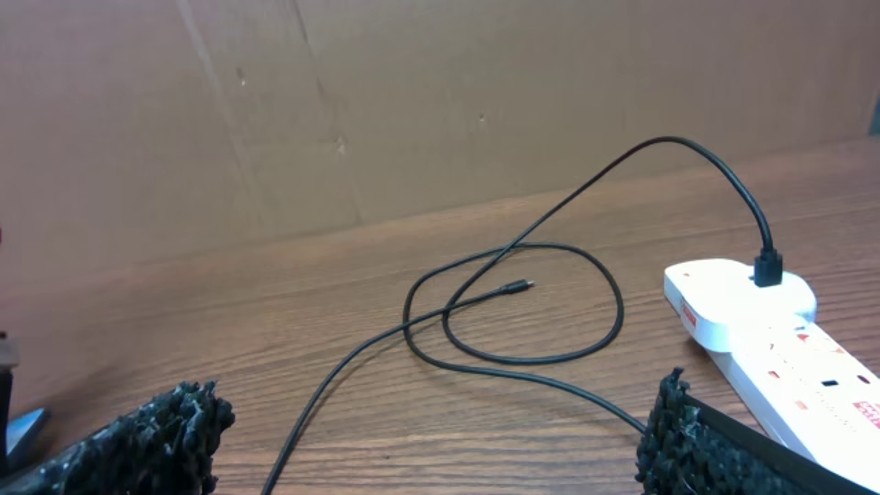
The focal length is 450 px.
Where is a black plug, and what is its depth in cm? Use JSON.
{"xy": [767, 261], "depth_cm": 26.8}
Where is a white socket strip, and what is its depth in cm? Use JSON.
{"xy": [805, 385], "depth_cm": 24.4}
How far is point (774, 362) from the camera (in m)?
0.26
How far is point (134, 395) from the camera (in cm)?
40.8
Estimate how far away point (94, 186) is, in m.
0.65
